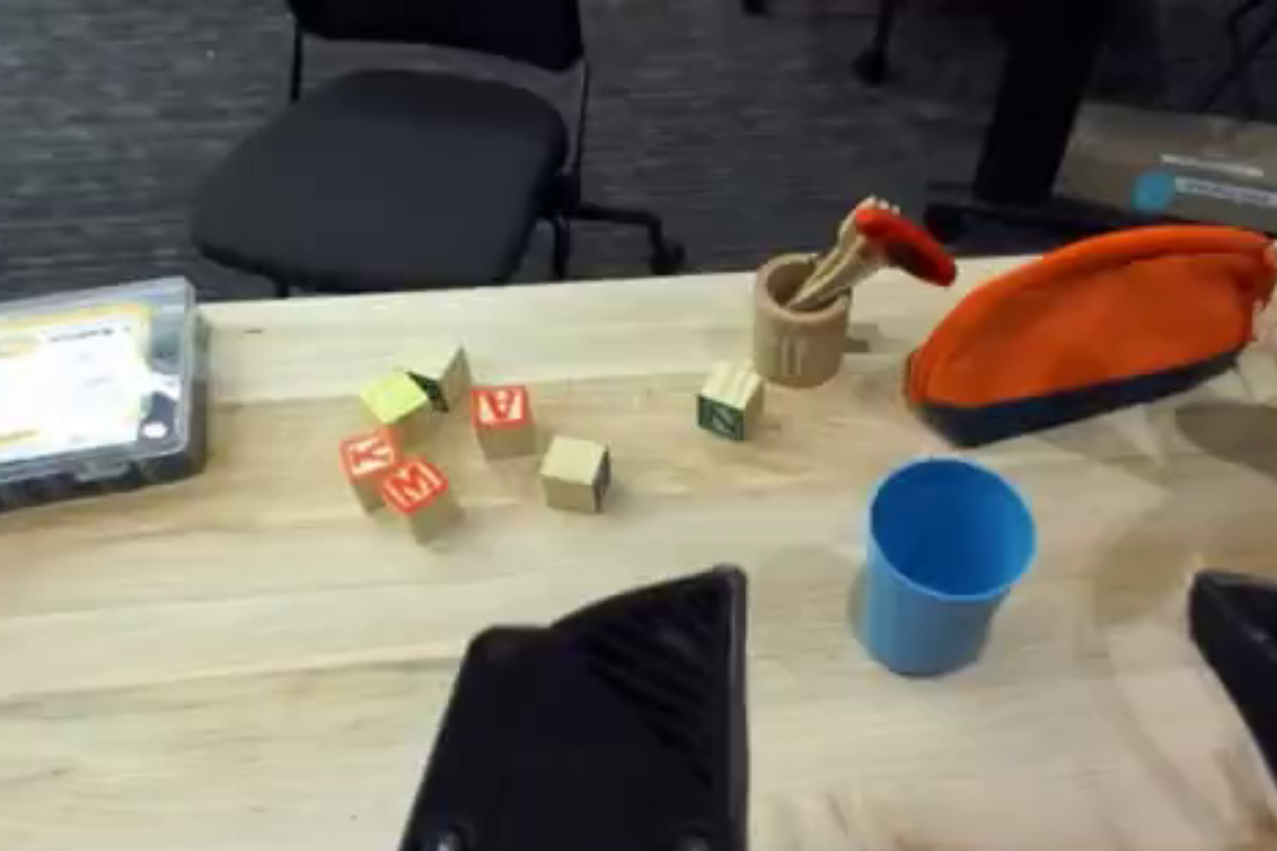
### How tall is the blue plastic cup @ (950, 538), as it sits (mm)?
104mm.

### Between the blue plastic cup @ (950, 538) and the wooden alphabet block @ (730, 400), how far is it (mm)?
156mm.

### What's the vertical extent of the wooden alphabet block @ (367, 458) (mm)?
31mm.

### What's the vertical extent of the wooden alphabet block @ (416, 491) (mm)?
32mm.

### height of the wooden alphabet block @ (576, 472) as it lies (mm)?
31mm.

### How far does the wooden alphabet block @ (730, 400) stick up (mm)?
32mm.

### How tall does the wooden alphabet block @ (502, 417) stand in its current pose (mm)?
32mm.

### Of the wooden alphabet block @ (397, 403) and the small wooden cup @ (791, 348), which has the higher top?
The small wooden cup.

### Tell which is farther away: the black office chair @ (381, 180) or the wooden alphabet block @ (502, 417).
The black office chair.

